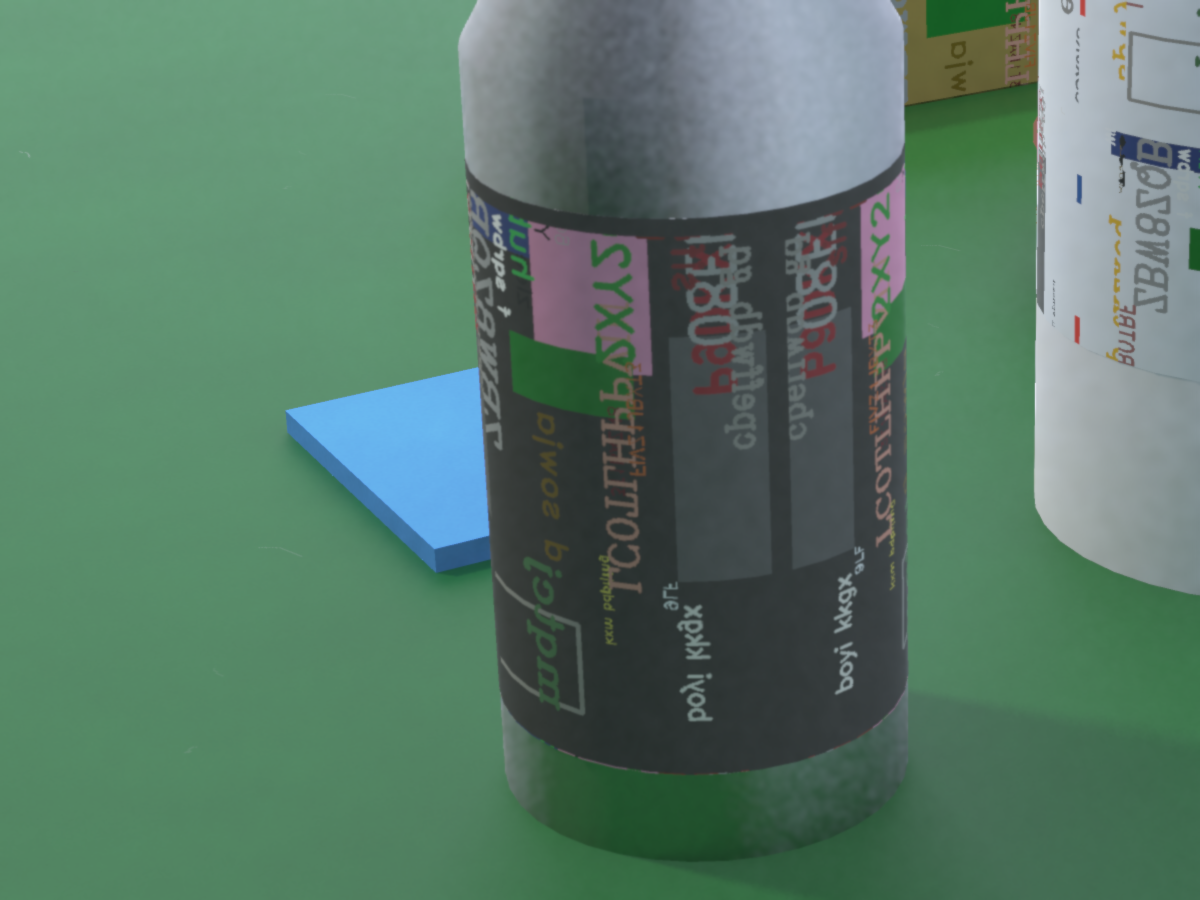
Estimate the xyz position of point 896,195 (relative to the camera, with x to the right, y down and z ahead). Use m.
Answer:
(0.043, -0.037, 0.451)

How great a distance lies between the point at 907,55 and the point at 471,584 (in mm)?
287

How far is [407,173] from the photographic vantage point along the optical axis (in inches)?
30.48

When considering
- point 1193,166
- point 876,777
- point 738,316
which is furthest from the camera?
point 1193,166

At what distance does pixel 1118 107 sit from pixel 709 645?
0.13 m

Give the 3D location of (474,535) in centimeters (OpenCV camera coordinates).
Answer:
(-2.3, 1.5, 56.9)

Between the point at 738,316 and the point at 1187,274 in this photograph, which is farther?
the point at 1187,274

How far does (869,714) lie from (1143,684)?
0.211 ft

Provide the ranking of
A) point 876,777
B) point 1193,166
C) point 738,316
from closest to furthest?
1. point 738,316
2. point 876,777
3. point 1193,166

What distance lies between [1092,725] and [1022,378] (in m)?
0.15

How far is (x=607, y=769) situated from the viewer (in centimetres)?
46.9

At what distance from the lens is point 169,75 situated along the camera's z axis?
86.0cm

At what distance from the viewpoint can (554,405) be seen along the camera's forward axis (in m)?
0.45

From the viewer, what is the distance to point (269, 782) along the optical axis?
19.65 inches

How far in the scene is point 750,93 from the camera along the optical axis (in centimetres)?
42.4

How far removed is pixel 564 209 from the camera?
435mm

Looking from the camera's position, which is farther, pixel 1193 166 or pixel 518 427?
pixel 1193 166

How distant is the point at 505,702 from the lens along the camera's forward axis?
48.6 cm

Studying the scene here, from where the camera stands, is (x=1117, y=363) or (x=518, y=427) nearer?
(x=518, y=427)

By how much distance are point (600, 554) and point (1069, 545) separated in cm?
13.8

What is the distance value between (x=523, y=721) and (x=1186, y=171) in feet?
0.47

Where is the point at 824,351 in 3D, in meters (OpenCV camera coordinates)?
(0.032, -0.014, 0.444)

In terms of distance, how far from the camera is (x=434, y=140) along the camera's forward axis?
797mm
